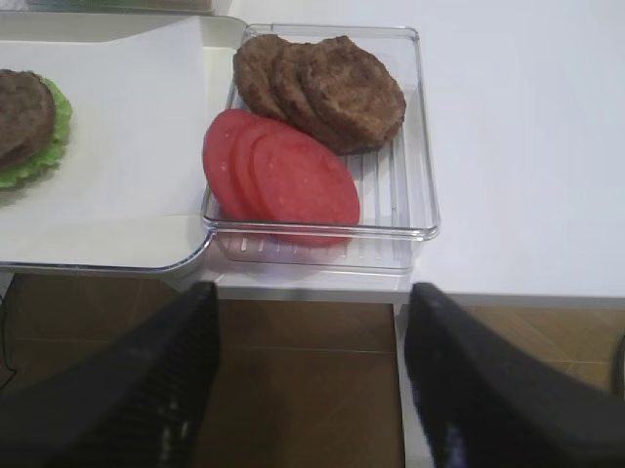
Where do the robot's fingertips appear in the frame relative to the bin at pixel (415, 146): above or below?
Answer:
The robot's fingertips appear below the bin at pixel (415, 146) in the frame.
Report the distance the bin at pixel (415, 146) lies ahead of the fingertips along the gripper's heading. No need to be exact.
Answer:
Close to 10 in.
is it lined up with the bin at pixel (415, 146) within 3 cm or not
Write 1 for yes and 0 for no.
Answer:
0
